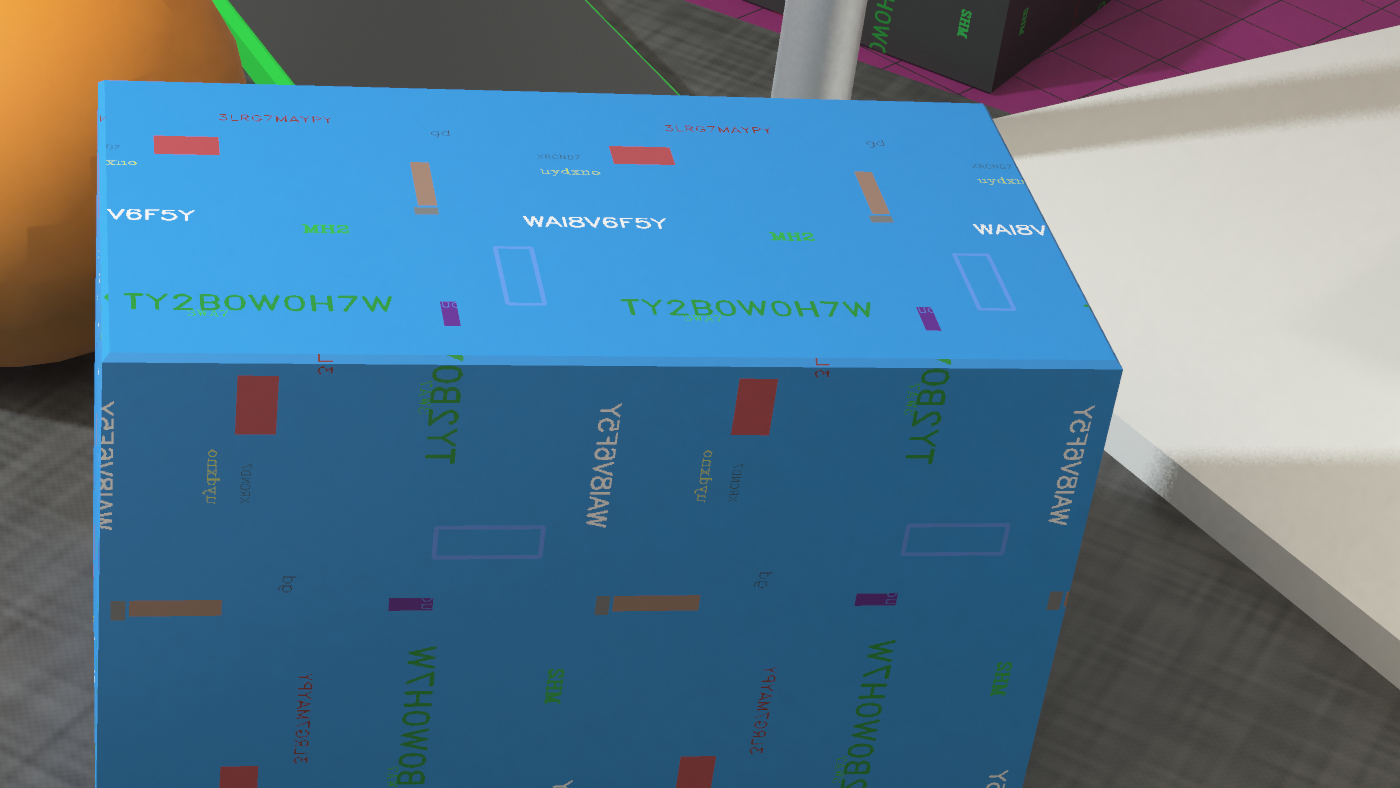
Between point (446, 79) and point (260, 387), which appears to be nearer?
point (260, 387)

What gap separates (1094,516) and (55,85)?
16.8 centimetres

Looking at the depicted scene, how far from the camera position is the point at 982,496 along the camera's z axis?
359 mm

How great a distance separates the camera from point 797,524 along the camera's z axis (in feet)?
1.17

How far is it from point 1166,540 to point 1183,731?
46 millimetres

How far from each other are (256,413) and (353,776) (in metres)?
0.06

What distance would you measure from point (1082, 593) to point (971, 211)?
0.08 meters

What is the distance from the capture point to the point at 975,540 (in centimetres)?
36.2

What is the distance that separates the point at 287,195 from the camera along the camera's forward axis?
360 millimetres

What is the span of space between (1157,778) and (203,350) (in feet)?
0.49

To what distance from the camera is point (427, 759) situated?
1.204ft

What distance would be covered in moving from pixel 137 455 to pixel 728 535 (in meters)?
0.07

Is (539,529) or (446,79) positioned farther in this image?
(446,79)

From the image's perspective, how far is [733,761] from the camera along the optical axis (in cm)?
37.6

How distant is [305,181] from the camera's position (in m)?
0.36

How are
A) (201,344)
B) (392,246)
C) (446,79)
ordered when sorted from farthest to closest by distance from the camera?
1. (446,79)
2. (392,246)
3. (201,344)

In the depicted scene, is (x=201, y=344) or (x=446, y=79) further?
(x=446, y=79)

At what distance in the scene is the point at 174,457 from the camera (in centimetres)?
33.5

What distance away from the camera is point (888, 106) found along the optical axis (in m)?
0.40

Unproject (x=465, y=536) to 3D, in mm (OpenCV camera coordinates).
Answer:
(-28, 17, 348)

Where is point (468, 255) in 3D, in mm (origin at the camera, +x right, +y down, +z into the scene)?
(-28, -17, 353)

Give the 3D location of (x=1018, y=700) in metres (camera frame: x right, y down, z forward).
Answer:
(0.041, 0.039, 0.379)

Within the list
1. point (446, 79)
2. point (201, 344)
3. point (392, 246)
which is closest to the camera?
point (201, 344)
